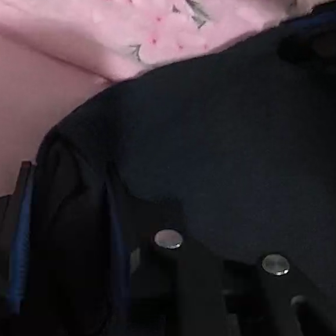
The camera is separated from the navy pants at pixel x=270, y=154 by 16.7 cm.
The depth of point x=267, y=175 is 16.4 cm.
The front-to-back separation from point x=72, y=303 back to point x=227, y=8 is 5.9 cm.
Between point x=331, y=170 and point x=141, y=134, the one closer to the camera is point x=141, y=134.
The distance between the lens and point x=158, y=238 is 8.9 cm.
